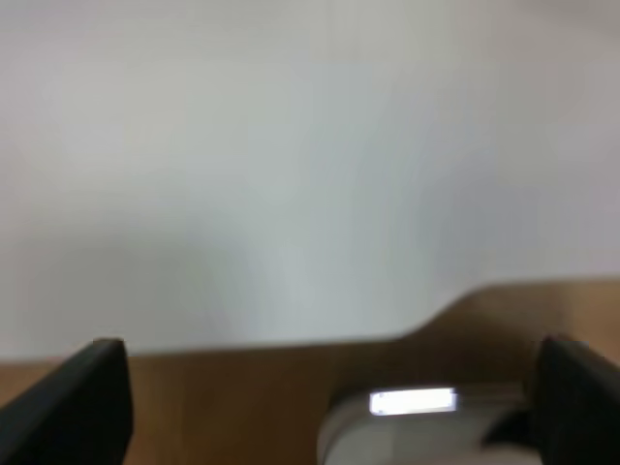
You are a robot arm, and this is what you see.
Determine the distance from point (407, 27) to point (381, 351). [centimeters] 16.6 centimeters or so.
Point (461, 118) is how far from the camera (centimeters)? Its depth is about 30.7 centimeters.
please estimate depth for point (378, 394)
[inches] 11.6 inches, roughly.
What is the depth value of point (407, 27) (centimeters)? That's 30.6 centimeters.
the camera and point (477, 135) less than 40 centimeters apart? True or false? True.
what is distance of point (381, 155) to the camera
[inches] Around 11.9 inches.
